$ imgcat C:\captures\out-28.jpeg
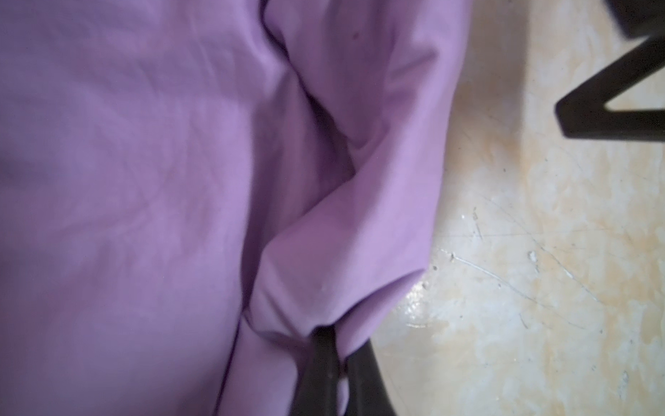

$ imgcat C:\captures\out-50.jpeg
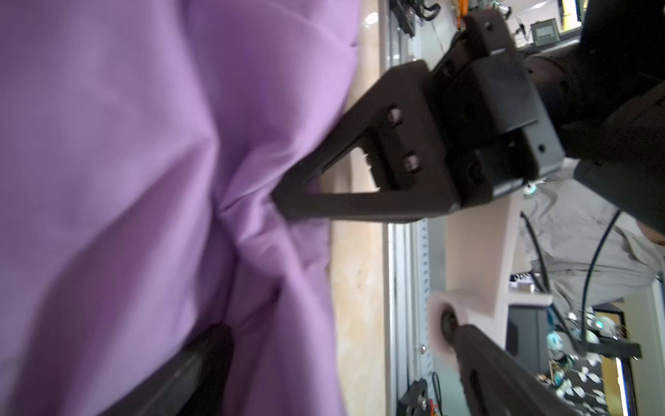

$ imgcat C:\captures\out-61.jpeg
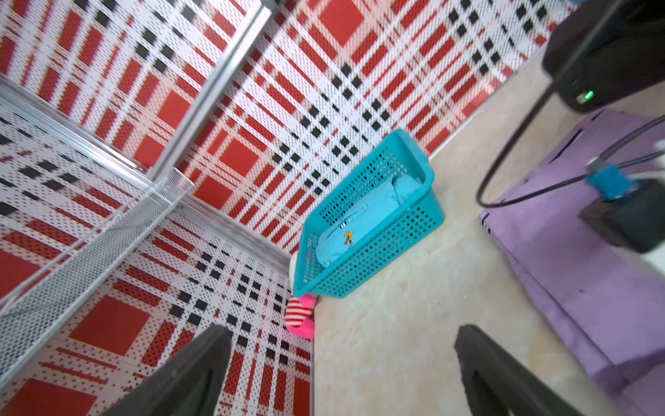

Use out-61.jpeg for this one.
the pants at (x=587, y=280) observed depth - 0.230 m.
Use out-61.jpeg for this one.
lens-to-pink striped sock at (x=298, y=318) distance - 0.571 m.
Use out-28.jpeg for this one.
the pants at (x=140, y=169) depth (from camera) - 0.080 m.
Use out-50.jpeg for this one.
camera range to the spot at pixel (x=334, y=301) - 0.166 m.
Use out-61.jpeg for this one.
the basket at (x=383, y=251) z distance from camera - 0.451 m.
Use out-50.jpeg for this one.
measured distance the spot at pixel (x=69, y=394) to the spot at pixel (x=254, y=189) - 0.070 m.
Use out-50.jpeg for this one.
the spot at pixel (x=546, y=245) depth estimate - 0.817 m.
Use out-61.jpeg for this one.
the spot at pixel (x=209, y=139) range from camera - 0.562 m.
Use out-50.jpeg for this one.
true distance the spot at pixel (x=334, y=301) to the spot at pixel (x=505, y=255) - 0.105 m.
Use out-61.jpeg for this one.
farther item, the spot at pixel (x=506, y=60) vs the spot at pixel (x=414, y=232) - The spot at pixel (x=506, y=60).
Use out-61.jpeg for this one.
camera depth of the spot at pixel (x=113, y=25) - 0.438 m.
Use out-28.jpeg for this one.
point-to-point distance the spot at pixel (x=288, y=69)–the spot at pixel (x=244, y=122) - 0.024 m.
